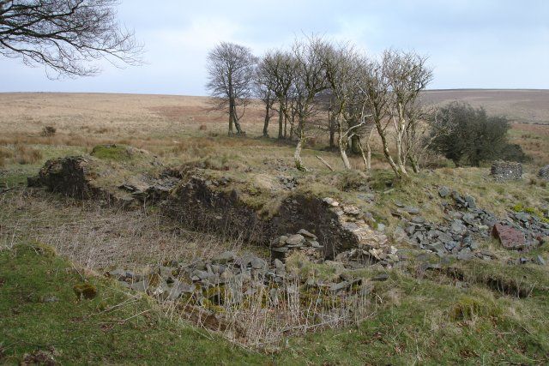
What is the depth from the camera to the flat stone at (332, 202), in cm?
902.3
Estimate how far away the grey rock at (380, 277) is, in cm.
589.1
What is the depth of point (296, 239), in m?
8.449
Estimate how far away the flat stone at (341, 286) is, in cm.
582.4
